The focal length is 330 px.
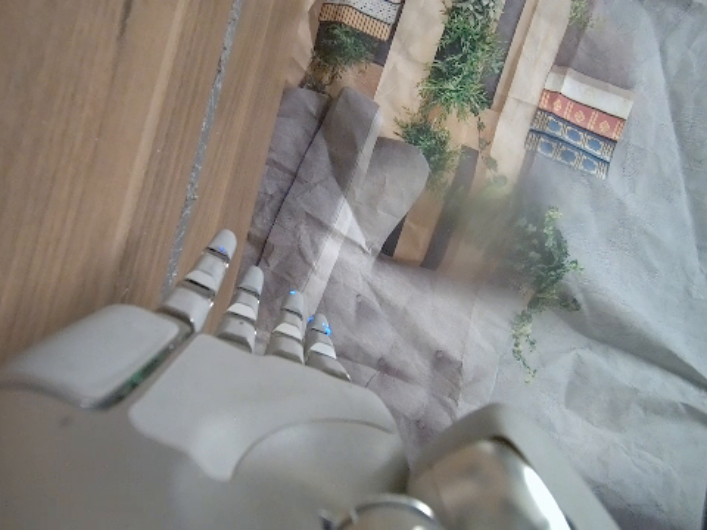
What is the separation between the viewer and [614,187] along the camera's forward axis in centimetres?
59.6

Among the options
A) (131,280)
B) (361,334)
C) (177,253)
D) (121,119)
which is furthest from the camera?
(361,334)

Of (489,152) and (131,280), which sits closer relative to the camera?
(131,280)

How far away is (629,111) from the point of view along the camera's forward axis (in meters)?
0.602

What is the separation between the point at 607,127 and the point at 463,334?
388 mm

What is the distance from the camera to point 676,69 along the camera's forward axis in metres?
0.614

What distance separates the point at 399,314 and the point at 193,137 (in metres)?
0.402

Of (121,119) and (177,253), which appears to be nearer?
(121,119)

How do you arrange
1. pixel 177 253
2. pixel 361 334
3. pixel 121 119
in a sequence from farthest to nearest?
1. pixel 361 334
2. pixel 177 253
3. pixel 121 119

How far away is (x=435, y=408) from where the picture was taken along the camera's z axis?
0.535 meters

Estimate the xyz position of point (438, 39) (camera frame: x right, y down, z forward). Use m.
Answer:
(0.133, -0.340, 0.572)

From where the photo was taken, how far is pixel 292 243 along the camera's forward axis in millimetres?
525

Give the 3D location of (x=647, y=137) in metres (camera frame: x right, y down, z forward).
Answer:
(0.469, -0.189, 0.606)

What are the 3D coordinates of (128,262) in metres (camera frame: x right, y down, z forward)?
(-0.139, -0.001, 0.188)

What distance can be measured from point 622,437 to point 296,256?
0.591 m

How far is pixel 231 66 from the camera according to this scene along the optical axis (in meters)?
0.288

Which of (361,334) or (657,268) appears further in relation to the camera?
(657,268)

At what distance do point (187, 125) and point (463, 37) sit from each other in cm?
52.1

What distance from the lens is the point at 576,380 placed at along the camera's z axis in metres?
0.589

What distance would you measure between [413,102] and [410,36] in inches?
4.13

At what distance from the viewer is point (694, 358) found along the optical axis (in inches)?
23.60

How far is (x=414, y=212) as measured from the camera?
0.555 meters

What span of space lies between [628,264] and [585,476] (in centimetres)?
31.9
